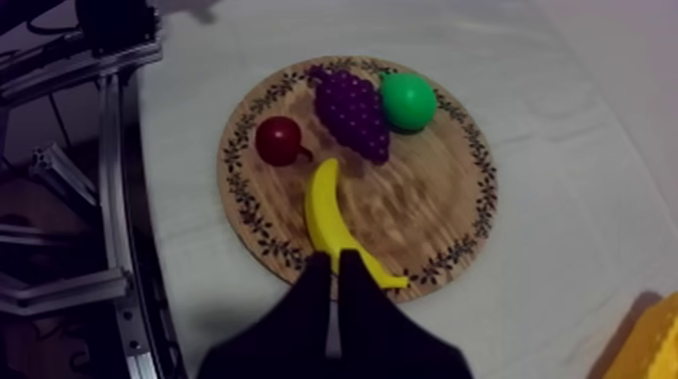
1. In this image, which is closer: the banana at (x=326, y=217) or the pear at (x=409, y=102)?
The banana is nearer.
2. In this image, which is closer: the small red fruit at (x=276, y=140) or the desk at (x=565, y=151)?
The small red fruit is nearer.
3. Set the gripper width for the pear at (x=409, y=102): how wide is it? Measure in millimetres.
Somewhere near 59 millimetres.
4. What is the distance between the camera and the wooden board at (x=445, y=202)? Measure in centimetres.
Depth: 40.8 centimetres.
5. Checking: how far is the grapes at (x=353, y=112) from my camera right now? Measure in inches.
About 15.5 inches.
